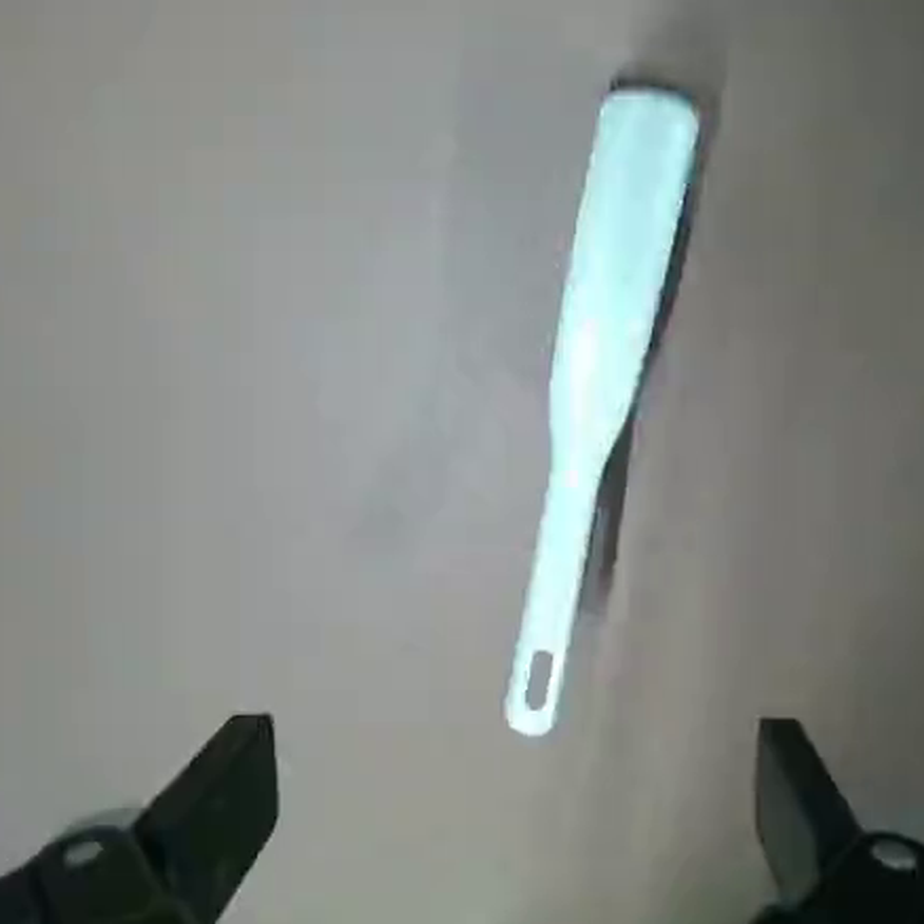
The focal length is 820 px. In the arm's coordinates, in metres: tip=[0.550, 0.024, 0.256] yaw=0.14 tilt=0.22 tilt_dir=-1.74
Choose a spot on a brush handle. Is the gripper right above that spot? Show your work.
Brush handle: pixel (572, 490)
Going straight down, the gripper lands at: (587, 421)
Error right in the image ≈ -0.007 m
Error up in the image ≈ -0.032 m
Image right, in the arm's axes = (cos(yaw), sin(yaw)) = (cos(0.14), sin(0.14)) = (0.990, 0.140)
Image up, in the arm's axes = (-sin(yaw), cos(yaw)) = (-0.140, 0.990)
Move = error right × image right + error up × image up = -0.007 × (0.990, 0.140) + (-0.032) × (-0.140, 0.990) = (-0.002, -0.033) m
Target = tip + move = (0.550, 0.024) + (-0.002, -0.033) = (0.548, -0.009) m
Distance to move = √((-0.002)² + (-0.033)²) = 0.033 m
Lined up (within 0.02 m)? 0.033 ≥ 0.02, so no
